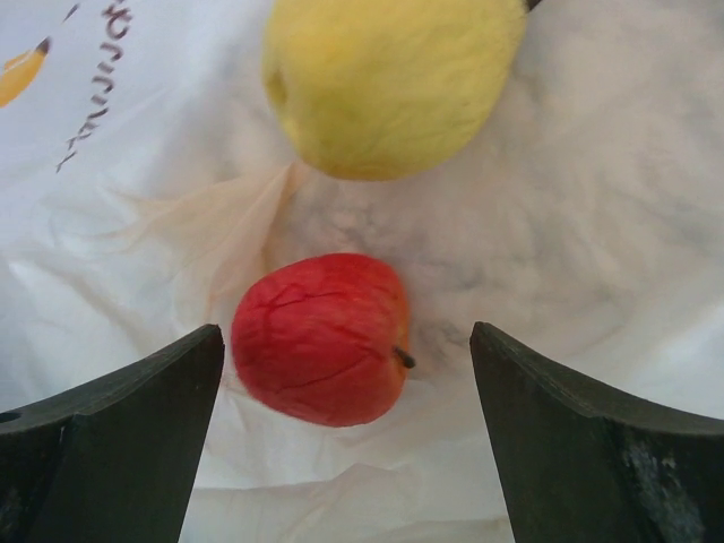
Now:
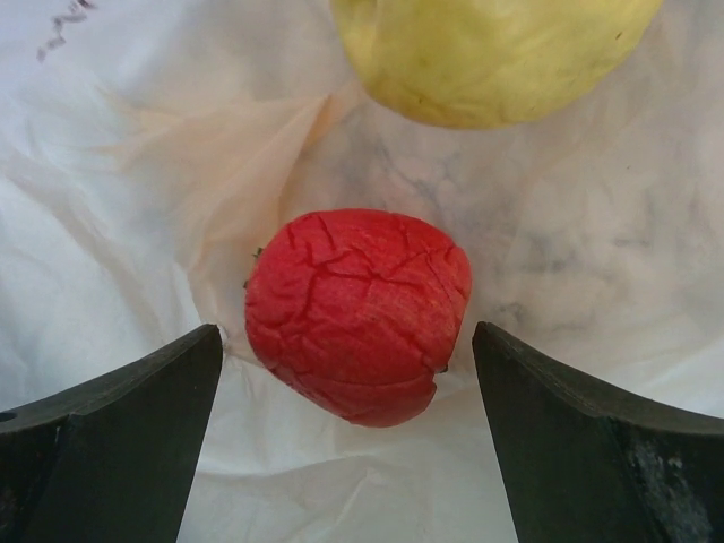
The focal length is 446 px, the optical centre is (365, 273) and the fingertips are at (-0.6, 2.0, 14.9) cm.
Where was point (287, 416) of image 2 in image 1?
[282, 442]
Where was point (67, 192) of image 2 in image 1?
[83, 274]
